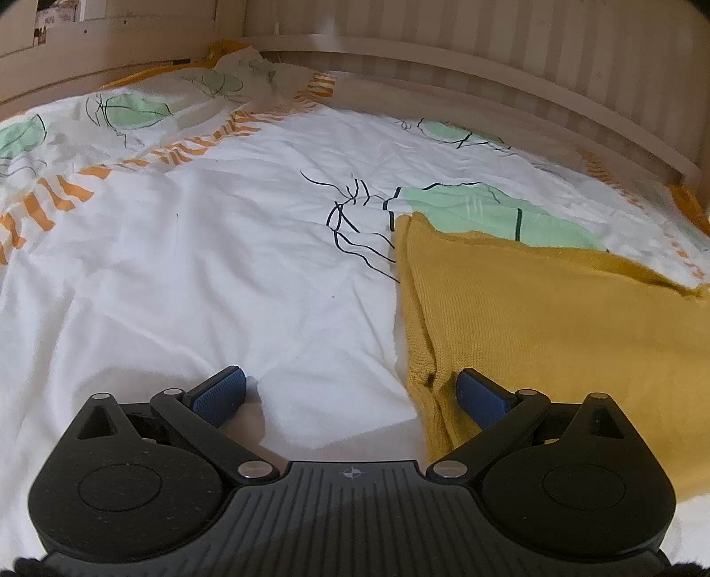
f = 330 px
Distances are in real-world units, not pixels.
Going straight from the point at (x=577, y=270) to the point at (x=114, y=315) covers 281 mm.
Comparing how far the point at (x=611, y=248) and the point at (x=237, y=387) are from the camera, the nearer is the point at (x=237, y=387).
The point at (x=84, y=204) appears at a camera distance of 208 mm.
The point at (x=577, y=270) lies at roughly 190 mm from the camera.
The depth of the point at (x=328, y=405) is 116 mm.
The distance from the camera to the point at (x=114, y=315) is 133 mm.
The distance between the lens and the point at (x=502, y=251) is 198 mm.
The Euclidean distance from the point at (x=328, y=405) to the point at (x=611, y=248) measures 357 mm.
